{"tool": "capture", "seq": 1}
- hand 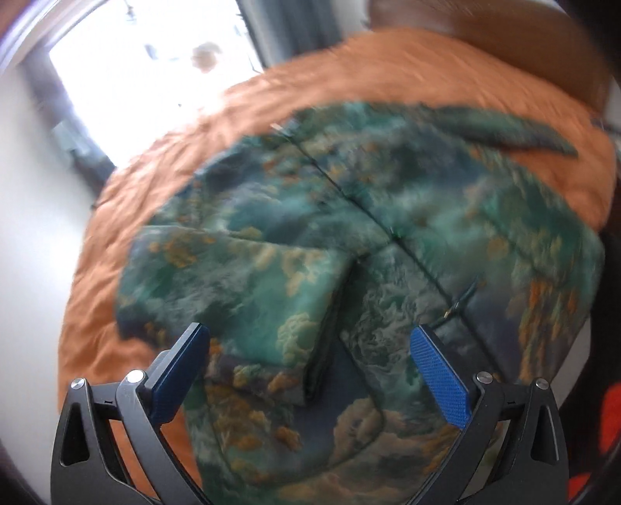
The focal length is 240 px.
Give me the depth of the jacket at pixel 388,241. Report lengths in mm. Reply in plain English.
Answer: It's 230 millimetres away.
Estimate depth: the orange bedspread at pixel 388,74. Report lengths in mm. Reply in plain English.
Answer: It's about 611 millimetres away.
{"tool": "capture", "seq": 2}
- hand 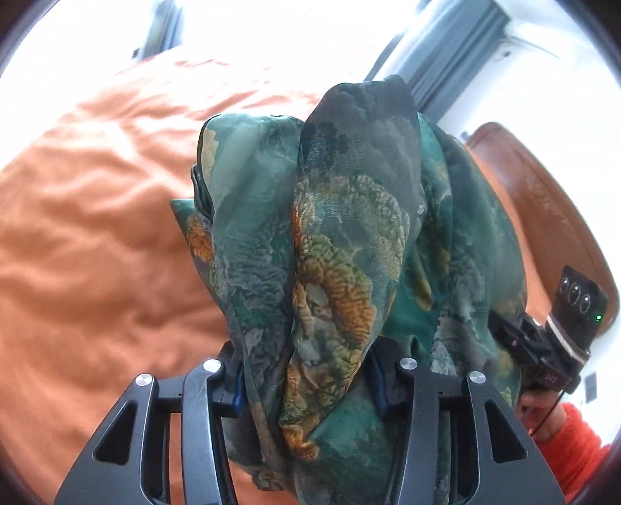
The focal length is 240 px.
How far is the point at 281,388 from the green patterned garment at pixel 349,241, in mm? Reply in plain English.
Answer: It comes to 59 millimetres.
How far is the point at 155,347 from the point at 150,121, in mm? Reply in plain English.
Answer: It comes to 327 millimetres.
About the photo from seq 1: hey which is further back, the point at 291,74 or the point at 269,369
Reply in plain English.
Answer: Looks like the point at 291,74.
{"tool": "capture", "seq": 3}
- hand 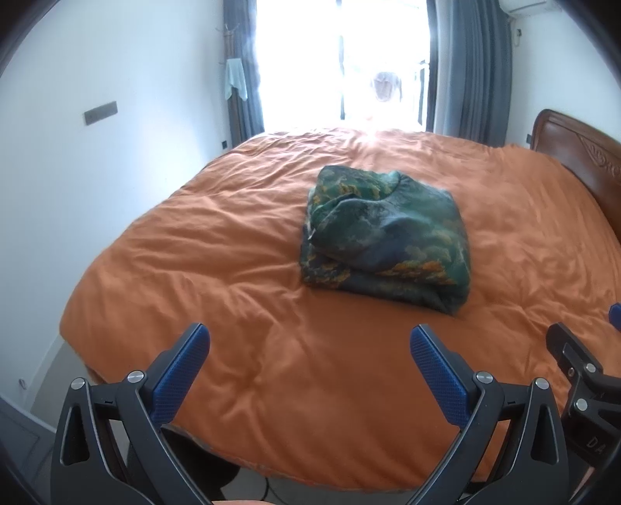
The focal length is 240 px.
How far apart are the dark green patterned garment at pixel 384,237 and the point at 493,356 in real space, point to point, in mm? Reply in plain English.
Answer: The distance is about 241 millimetres.
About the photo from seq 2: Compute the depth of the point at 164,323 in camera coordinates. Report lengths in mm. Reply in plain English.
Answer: 153 millimetres or so.
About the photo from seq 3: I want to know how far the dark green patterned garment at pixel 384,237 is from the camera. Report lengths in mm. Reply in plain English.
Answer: Depth: 281 millimetres.
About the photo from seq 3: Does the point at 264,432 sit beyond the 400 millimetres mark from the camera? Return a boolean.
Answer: false
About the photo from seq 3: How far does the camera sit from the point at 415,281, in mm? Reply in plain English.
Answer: Approximately 306 millimetres.
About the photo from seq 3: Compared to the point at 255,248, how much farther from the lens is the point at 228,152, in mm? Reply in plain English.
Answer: Around 529 millimetres deeper.
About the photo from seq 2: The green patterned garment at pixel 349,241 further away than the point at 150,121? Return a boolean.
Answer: false
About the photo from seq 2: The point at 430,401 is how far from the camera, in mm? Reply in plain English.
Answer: I'd say 55 millimetres.
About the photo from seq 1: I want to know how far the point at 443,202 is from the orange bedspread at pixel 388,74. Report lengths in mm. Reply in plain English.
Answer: About 685 millimetres, straight-line.
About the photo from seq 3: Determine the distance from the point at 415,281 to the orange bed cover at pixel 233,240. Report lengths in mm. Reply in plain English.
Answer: Straight line: 320 millimetres.
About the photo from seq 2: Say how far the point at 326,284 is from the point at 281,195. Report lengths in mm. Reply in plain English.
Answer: Around 38 millimetres.
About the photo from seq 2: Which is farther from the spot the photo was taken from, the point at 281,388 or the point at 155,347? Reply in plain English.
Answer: I'd go with the point at 155,347.
